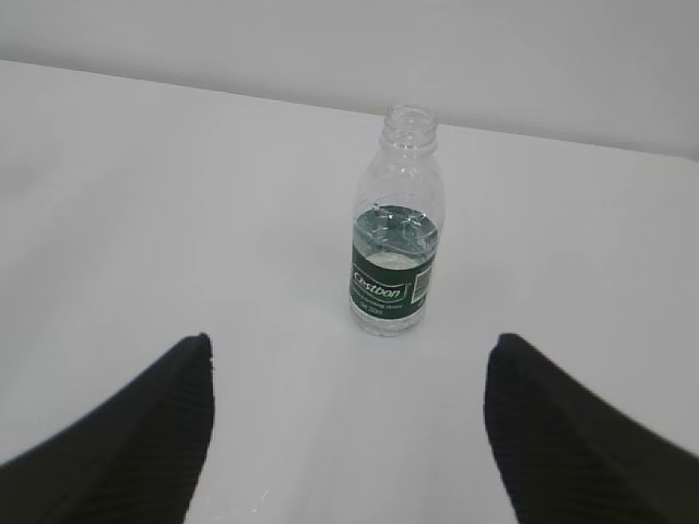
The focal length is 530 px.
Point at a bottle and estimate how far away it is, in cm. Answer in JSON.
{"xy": [395, 225], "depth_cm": 32.4}
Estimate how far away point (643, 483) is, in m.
0.067
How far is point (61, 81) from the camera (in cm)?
64.9
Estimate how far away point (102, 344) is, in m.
0.390
